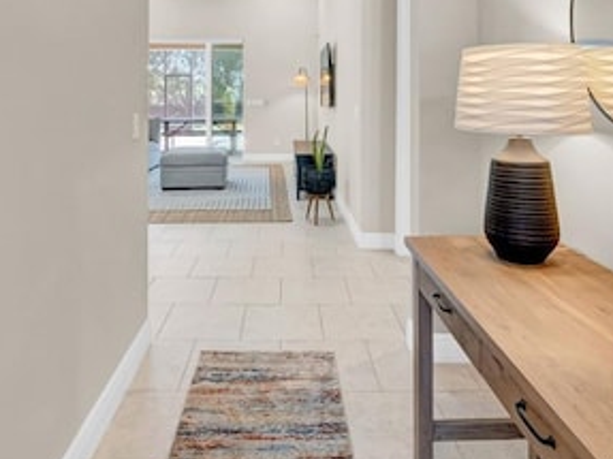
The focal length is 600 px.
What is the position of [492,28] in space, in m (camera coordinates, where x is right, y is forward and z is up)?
(0.81, 2.54, 0.88)

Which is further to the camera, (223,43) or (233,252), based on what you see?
(223,43)

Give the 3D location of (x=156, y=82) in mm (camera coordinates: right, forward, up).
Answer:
(-2900, 11214, 2882)

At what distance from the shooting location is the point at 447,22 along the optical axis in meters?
2.70

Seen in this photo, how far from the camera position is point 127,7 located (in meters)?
2.41

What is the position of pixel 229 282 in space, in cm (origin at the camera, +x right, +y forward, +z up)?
(-52, 410, -33)

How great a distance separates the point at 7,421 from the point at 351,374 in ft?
5.27

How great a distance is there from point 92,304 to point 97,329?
0.11 metres

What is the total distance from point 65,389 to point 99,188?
0.69 metres

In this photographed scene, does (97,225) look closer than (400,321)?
Yes

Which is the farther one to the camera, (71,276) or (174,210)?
(174,210)

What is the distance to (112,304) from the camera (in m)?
2.37

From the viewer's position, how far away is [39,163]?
1632 millimetres

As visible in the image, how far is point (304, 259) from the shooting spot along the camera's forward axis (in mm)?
4702

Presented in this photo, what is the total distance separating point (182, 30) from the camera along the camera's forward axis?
10.6m

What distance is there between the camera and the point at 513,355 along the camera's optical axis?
1.22 metres

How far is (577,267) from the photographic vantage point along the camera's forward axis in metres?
1.82

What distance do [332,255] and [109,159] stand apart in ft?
9.06

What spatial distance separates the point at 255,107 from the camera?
35.7ft

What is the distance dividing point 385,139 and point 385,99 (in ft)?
1.10

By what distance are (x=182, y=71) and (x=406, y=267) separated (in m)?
7.99

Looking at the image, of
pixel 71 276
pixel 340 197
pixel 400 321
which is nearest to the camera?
pixel 71 276

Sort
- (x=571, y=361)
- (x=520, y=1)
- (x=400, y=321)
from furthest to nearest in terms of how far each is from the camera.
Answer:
(x=400, y=321) → (x=520, y=1) → (x=571, y=361)
